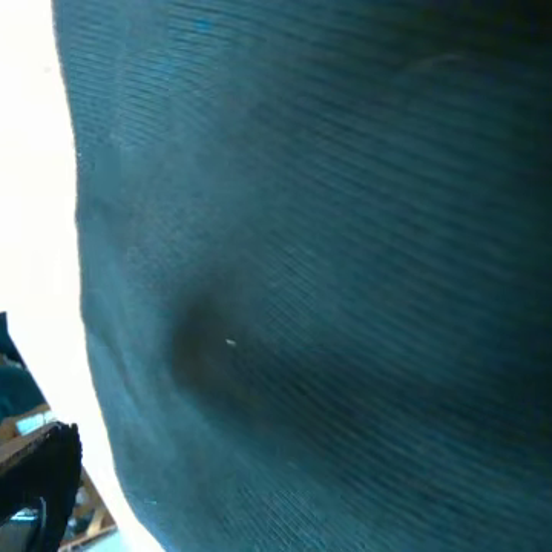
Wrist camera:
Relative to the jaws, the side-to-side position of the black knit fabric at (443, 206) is 17 millimeters right.
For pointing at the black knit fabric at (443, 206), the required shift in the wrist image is up.
